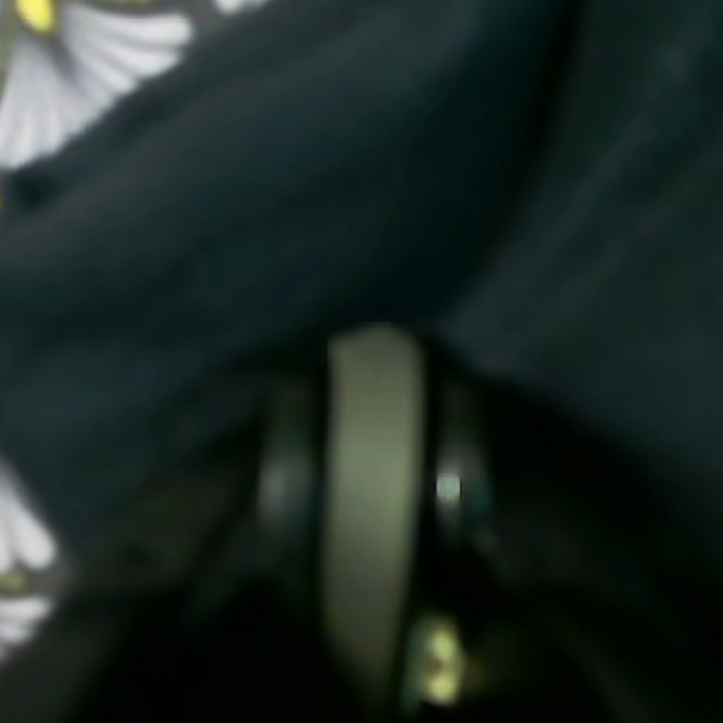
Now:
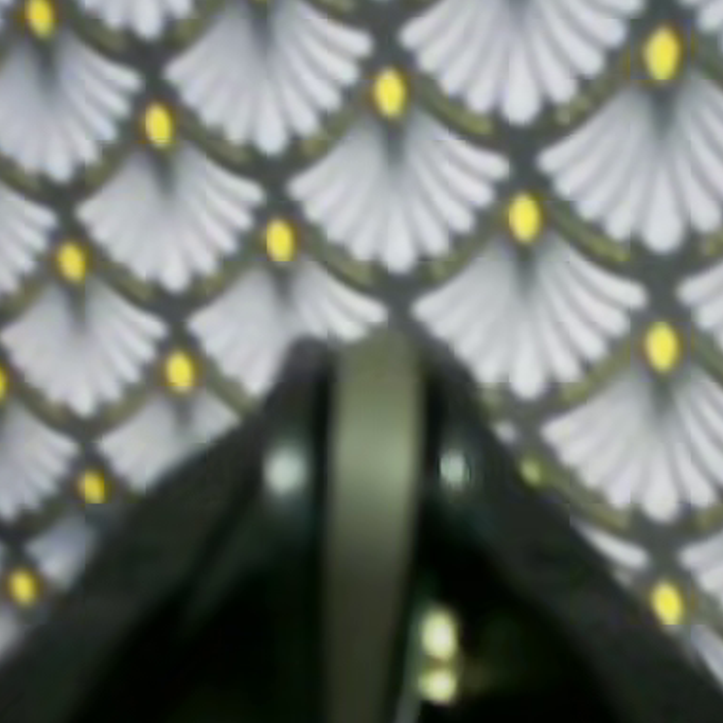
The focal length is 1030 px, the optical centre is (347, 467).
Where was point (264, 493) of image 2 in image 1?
on the gripper
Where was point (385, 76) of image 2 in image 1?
out of view
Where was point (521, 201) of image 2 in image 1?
out of view
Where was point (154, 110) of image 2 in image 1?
out of view
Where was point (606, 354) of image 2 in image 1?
out of view
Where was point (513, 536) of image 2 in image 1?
on the gripper
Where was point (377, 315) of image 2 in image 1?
out of view
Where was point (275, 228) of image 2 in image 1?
out of view
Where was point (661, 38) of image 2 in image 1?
out of view
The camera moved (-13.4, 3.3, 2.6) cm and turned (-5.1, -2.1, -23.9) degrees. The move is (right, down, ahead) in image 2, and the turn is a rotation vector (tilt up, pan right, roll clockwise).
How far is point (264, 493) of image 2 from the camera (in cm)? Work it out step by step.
Match in image 1: it moves with the camera, so can't triangulate
Depth ≈ 9.7 cm
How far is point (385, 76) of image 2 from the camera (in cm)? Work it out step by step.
Match in image 1: out of view, so can't triangulate
Depth ≈ 15.4 cm
